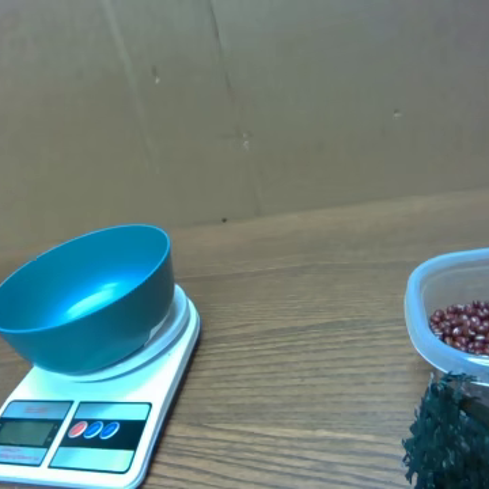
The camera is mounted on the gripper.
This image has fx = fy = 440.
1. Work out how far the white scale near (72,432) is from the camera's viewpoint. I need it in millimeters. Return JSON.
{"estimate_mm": 334}
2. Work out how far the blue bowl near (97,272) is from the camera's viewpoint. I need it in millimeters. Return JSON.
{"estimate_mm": 466}
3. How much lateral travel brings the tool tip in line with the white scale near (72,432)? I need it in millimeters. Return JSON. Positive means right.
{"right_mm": -103}
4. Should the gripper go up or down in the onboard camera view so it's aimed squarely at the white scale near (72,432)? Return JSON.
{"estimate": "down"}
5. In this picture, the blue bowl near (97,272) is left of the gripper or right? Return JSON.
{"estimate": "left"}
